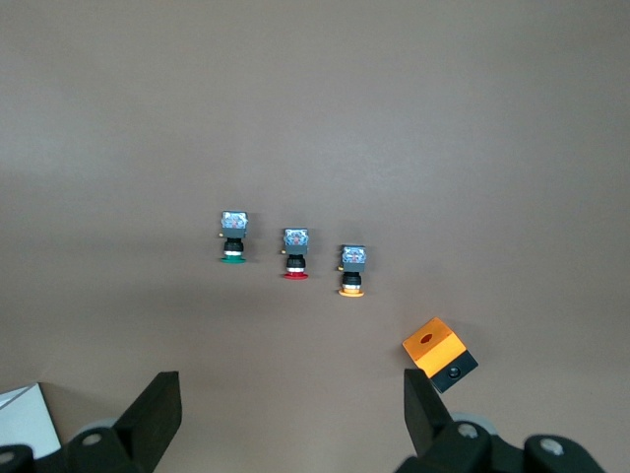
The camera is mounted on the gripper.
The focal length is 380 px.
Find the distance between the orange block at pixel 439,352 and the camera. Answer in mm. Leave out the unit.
543
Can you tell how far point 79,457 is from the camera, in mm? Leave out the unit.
97
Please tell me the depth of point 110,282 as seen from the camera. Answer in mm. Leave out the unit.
594
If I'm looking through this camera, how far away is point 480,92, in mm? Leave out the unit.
573
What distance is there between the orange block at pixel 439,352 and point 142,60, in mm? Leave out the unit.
604
